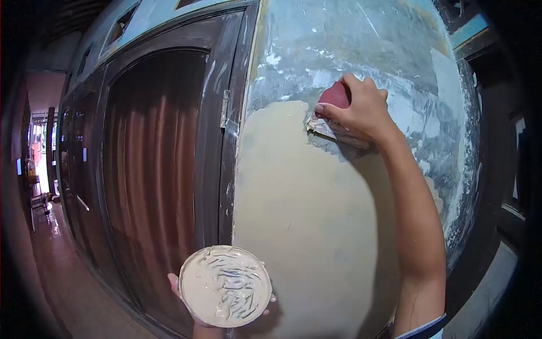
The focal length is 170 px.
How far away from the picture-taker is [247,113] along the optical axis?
0.33 m

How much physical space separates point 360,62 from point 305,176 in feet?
0.89

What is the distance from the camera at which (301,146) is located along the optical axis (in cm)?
31.8

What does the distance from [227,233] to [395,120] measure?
44.8 cm

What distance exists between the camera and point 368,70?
26.0 cm

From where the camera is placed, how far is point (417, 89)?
23.5 centimetres

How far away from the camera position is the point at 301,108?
1.007 ft

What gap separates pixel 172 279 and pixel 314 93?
16.08 inches

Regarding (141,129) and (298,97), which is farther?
(141,129)

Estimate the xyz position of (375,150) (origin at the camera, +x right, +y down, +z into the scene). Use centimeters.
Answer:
(21.5, -4.3, 28.5)

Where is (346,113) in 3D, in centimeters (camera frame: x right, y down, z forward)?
(13.1, -9.4, 24.4)

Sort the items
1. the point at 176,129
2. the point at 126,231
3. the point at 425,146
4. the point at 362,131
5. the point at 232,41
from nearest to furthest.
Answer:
the point at 362,131 → the point at 425,146 → the point at 232,41 → the point at 176,129 → the point at 126,231

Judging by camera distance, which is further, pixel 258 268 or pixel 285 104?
pixel 285 104

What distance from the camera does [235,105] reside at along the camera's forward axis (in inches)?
13.24

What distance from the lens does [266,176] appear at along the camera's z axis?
1.120 feet

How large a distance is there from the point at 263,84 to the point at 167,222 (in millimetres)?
744

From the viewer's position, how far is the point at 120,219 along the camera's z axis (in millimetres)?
781

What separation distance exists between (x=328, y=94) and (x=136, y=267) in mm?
1452

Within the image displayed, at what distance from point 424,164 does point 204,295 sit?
490 mm

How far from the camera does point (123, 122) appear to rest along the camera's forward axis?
0.69 m

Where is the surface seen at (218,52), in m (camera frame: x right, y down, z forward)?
(-0.109, -0.284, 0.331)

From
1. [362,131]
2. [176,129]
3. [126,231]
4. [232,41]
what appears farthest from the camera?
[126,231]
